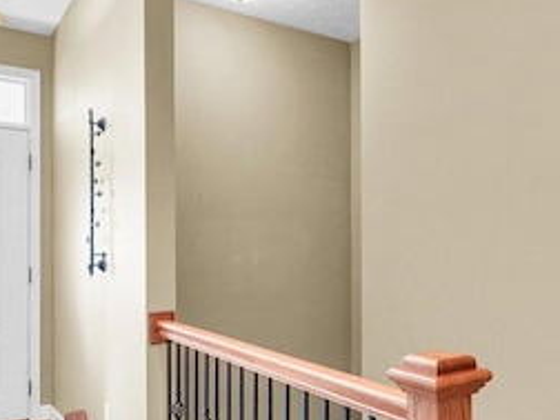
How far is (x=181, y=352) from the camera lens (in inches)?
105

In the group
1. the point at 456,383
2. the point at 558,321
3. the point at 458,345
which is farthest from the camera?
the point at 458,345

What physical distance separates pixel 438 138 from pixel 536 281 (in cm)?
87

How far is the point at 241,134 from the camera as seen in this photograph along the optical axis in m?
4.35

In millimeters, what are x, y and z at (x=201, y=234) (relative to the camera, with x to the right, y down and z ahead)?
(-443, 160, 4152)

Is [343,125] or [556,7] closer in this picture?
[556,7]

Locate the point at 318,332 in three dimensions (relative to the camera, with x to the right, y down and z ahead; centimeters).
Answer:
(30, 87, 451)

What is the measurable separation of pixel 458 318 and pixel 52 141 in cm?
331

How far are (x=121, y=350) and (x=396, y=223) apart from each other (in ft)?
4.69

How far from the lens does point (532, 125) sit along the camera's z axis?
2347 mm

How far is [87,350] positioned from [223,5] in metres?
2.25

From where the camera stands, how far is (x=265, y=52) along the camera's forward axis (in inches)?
177

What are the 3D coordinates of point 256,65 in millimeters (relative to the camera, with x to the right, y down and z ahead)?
(-109, -956, 4450)

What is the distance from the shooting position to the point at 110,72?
3.42 meters

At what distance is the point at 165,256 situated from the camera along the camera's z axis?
112 inches

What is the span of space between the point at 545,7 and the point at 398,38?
99cm

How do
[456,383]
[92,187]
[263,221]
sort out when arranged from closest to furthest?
[456,383], [92,187], [263,221]

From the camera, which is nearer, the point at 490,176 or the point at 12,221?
the point at 490,176

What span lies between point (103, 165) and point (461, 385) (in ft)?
8.78

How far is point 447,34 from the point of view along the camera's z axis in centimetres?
285

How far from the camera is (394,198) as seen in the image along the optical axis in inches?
126

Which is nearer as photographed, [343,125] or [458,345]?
[458,345]

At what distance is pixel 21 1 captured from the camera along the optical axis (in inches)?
173
